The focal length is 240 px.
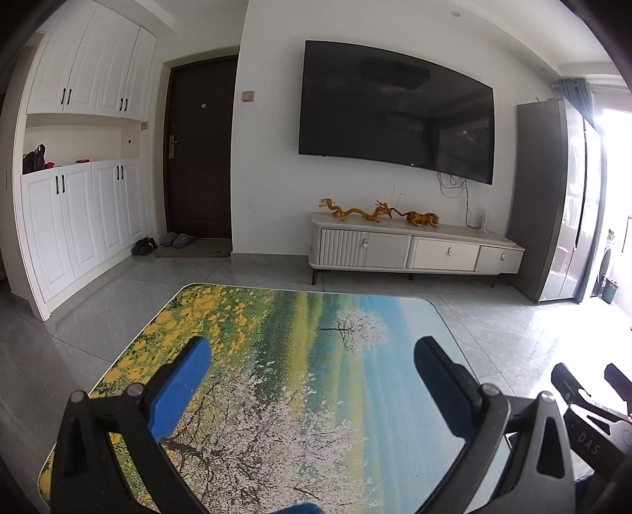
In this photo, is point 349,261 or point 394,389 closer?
point 394,389

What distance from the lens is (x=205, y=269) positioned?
1.736 metres

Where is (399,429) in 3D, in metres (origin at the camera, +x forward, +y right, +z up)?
(0.233, 0.106, -0.199)

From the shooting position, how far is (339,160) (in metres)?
1.539

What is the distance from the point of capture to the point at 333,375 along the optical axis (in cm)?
32.3

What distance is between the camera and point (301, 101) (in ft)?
4.369

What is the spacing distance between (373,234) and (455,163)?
0.928 meters

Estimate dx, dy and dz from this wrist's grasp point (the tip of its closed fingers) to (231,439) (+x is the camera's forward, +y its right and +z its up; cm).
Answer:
(8.3, -9.2, -16.3)

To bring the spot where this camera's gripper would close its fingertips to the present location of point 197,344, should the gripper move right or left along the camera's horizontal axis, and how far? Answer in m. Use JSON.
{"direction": "left", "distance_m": 0.050}

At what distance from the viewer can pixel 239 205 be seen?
1.688 m

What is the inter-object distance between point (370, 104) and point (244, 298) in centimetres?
153.2

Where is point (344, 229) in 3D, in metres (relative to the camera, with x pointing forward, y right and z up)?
(1.446, 0.193, 0.222)

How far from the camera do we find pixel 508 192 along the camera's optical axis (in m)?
1.637

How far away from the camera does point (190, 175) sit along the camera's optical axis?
84.24 inches

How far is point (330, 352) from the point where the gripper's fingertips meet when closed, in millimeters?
261

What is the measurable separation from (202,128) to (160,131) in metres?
0.490

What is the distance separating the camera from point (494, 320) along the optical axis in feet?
3.996

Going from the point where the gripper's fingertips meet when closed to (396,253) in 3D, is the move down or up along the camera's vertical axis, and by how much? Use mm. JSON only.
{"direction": "up", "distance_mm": 120}

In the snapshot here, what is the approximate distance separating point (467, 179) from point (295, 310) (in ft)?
6.221

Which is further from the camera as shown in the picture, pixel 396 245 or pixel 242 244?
pixel 242 244

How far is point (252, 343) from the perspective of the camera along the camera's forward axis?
14.88 inches

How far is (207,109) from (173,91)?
55.6cm

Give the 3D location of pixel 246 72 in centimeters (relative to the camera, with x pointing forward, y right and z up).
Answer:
(130.3, -48.4, 141.3)

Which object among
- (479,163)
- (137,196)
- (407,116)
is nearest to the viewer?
(407,116)

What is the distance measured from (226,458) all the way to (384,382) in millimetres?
234

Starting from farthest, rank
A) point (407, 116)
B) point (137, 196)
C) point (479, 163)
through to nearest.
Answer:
point (137, 196) > point (479, 163) > point (407, 116)

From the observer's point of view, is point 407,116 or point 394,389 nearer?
point 394,389
